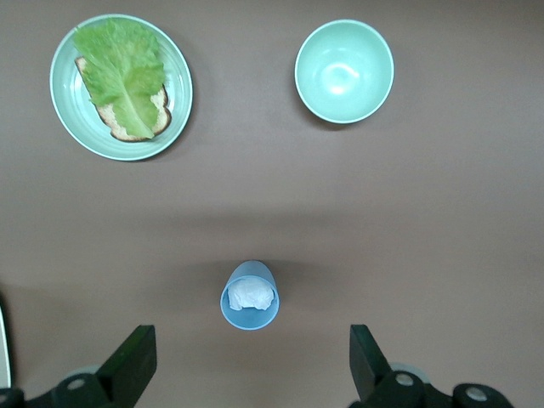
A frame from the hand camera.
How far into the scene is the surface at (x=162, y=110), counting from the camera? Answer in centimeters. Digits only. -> 48.1
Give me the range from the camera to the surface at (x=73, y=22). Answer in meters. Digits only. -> 0.472
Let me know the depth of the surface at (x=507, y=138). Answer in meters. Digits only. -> 0.518
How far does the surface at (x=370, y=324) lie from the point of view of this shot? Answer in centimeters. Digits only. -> 56.5
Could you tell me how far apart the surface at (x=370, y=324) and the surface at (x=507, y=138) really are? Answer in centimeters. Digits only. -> 37.4
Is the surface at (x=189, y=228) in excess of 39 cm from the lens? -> yes
